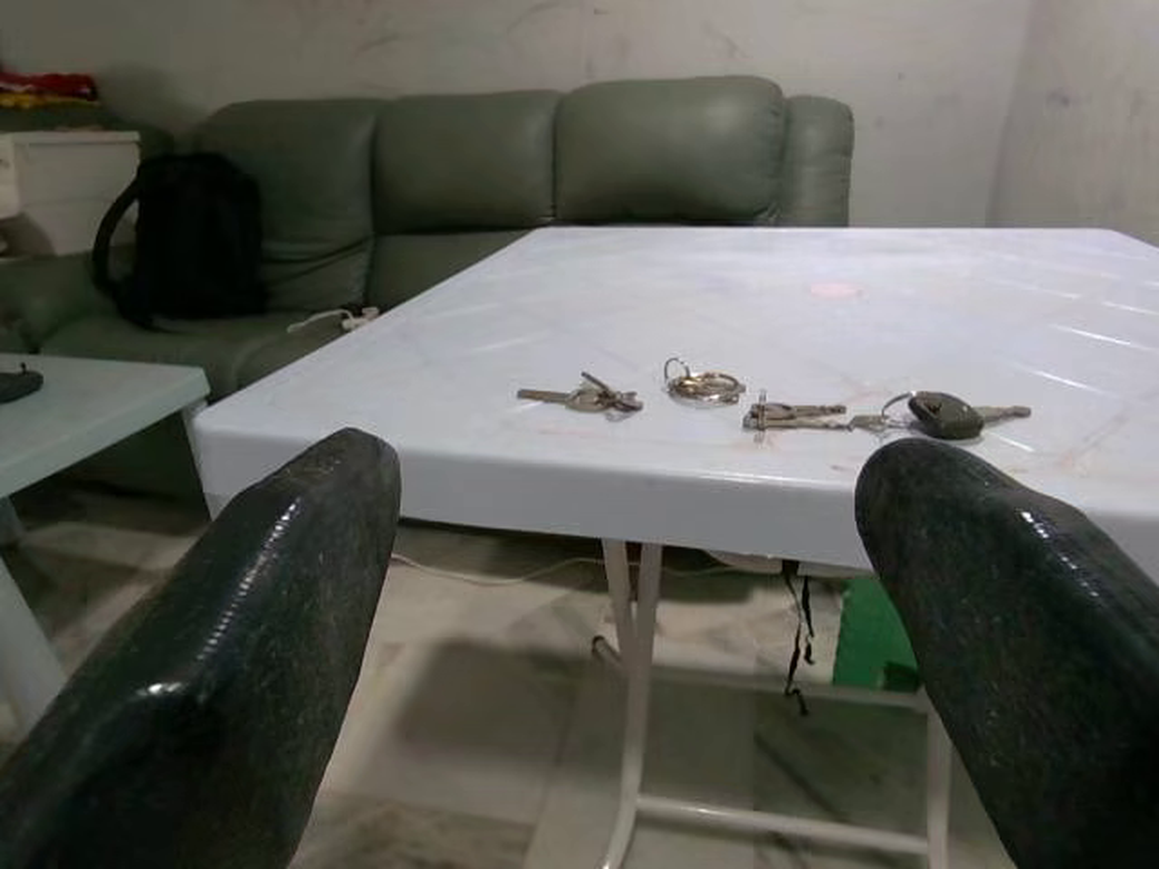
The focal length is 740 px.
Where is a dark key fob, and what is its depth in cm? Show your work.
Pixel: (944, 417)
Edges: (915, 415), (980, 415)
Size in pixels = 980 - 915 = 65 px
Real size ≈ 3.4 cm
Depth = focal length · real size / size in pixels = 740 · 3.4 / 65 = 38.7 cm
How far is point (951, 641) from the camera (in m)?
0.079
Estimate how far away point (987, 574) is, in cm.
7.3
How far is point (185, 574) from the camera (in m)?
0.065
